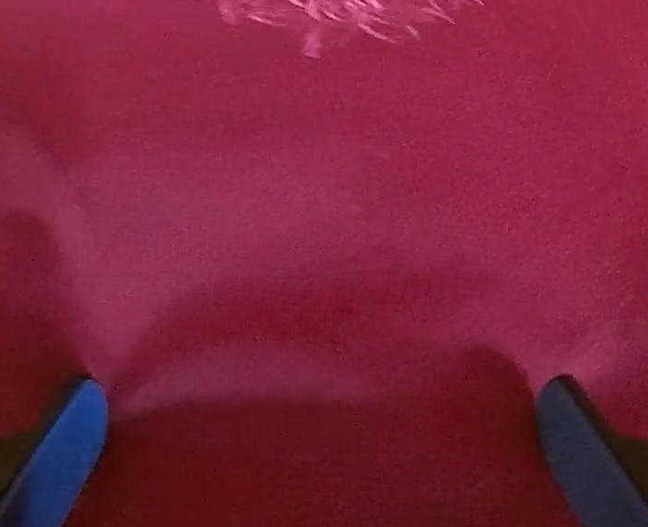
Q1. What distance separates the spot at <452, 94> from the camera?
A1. 14.8 centimetres

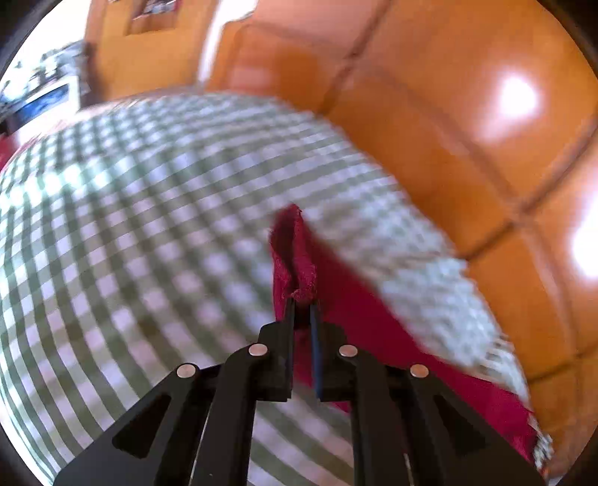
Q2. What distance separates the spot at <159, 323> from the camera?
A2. 11.9 centimetres

